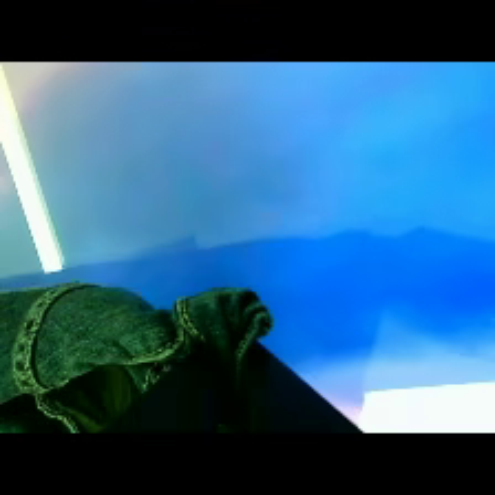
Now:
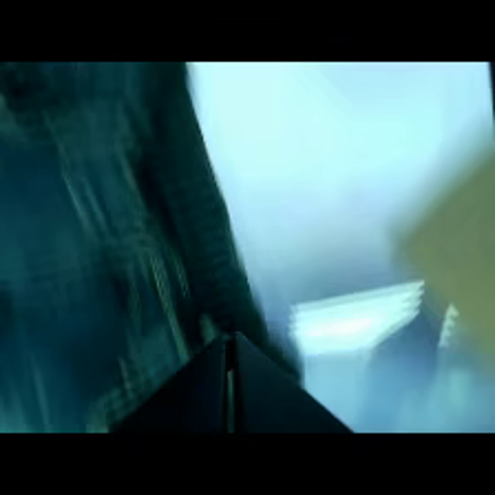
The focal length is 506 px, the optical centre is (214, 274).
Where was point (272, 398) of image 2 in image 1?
on the gripper
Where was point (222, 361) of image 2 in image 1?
on the gripper
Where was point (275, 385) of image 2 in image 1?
on the gripper
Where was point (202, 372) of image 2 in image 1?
on the gripper
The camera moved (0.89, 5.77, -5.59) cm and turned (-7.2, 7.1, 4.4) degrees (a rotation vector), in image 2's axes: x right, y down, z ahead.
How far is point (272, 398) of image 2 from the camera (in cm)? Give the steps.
Same point in image 1: it moves with the camera, so can't triangulate
Depth by eye: about 13.9 cm
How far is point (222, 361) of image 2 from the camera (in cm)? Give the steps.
Same point in image 1: it moves with the camera, so can't triangulate
Depth by eye: about 16.1 cm
